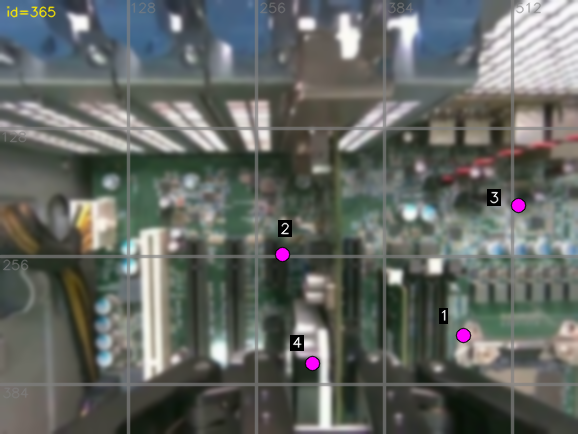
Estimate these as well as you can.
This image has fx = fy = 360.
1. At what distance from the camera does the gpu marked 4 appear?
4.7 inches.
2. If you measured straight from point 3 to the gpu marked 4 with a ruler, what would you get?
5.9 inches.
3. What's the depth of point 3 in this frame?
7.6 inches.
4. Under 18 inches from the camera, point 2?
Yes.
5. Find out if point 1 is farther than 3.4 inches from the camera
Yes.
